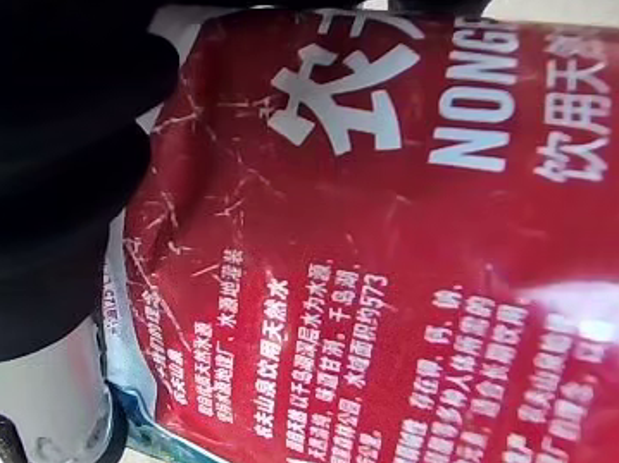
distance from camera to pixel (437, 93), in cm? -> 6.5cm
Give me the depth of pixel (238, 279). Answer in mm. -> 66mm
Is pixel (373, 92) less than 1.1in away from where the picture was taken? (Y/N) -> N
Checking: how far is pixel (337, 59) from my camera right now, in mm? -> 68mm
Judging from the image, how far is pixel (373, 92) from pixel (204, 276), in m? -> 0.031m
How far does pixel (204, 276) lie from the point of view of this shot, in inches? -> 2.6in
